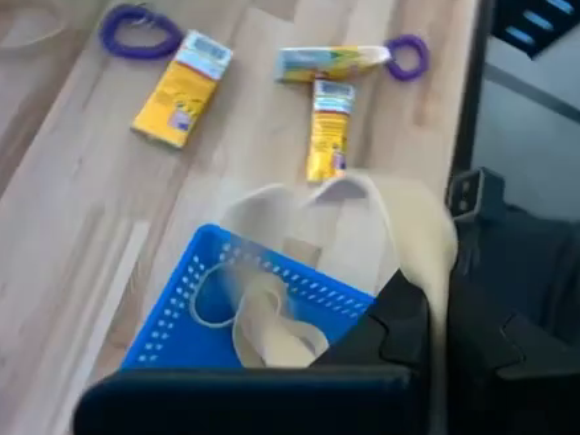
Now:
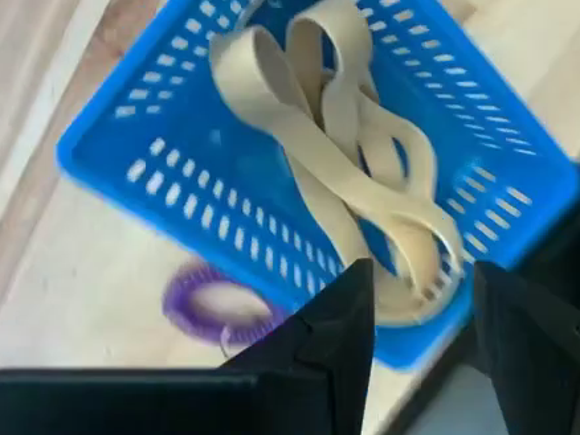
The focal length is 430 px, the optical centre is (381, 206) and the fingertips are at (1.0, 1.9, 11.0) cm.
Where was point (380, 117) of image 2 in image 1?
[291, 325]
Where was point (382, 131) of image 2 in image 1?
[293, 334]
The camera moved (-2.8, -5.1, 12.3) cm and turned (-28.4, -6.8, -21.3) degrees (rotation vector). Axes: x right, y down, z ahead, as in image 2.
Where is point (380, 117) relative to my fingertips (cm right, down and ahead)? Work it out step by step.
Same point in image 1: (291, 325)
Lens distortion: small
With the camera's turn undone = (291, 325) rotated by (28.4, 6.8, 21.3) degrees = (346, 81)
Parallax in y = 81 - 117 = -36 px
Pixels from centre = 81 - 206 = -125 px
Depth = (focal length * move down - pixels from centre * move ahead) / parallax = (430 * (-5.1) - (-125) * 12.3) / (-36) = (-2193 - (-1537.5)) / (-36) = -655.5 / (-36) = 18.2 cm
Right of the camera = (x - centre x) * depth / focal length = (380 - 381) * 18.2 / 430 = 0.0 cm
Down from the camera = (y - centre y) * depth / focal length = (117 - 206) * 18.2 / 430 = -3.8 cm
Offset = (right, down, depth) - fingertips = (0.0, -3.8, 18.2) - (1.0, 1.9, 11.0) = (-1.0, -5.7, 7.2) cm
Between the fingers? no
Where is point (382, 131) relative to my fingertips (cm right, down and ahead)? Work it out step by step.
Same point in image 1: (293, 334)
Lens distortion: small
With the camera's turn undone = (293, 334) rotated by (28.4, 6.8, 21.3) degrees = (345, 90)
Parallax in y = 90 - 131 = -41 px
Pixels from centre = 90 - 206 = -116 px
Depth = (focal length * move down - pixels from centre * move ahead) / parallax = (430 * (-5.1) - (-116) * 12.3) / (-41) = (-2193 - (-1426.8)) / (-41) = -766.2 / (-41) = 18.7 cm
Right of the camera = (x - centre x) * depth / focal length = (382 - 381) * 18.7 / 430 = 0.0 cm
Down from the camera = (y - centre y) * depth / focal length = (131 - 206) * 18.7 / 430 = -3.3 cm
Offset = (right, down, depth) - fingertips = (0.0, -3.3, 18.7) - (1.0, 1.9, 11.0) = (-1.0, -5.2, 7.7) cm
Between the fingers? no
